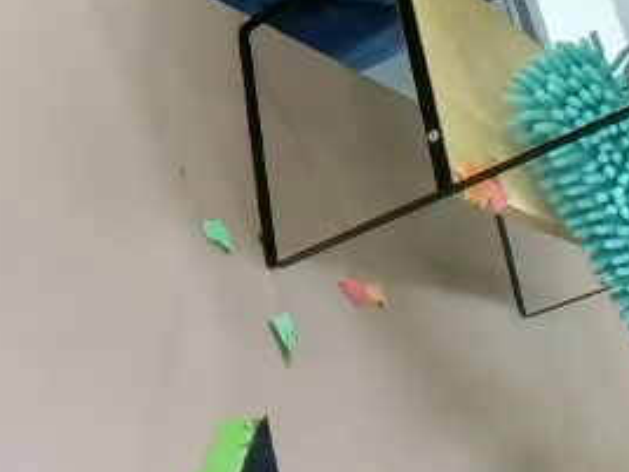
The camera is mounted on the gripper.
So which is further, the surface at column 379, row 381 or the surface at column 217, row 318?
It would be the surface at column 379, row 381.

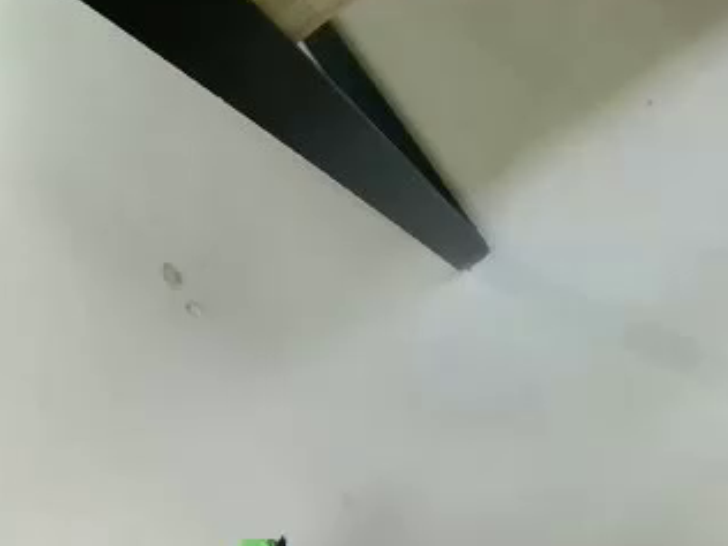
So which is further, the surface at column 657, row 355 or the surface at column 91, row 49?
It would be the surface at column 91, row 49.

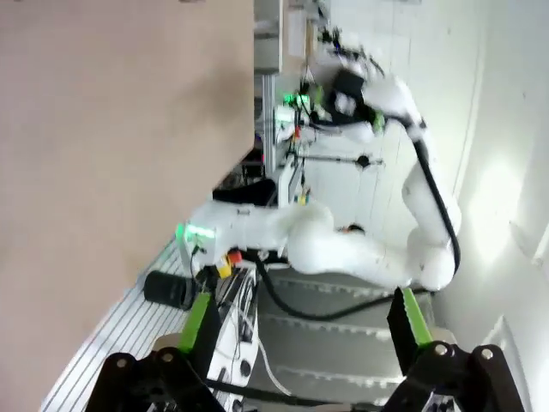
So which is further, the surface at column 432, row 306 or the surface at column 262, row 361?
It would be the surface at column 432, row 306.

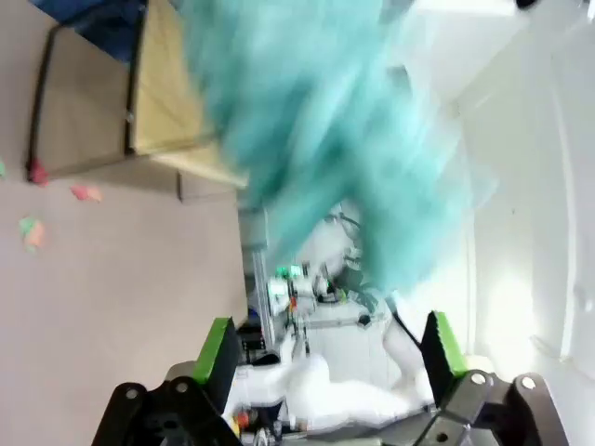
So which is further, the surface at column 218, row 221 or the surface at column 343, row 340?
It would be the surface at column 343, row 340.

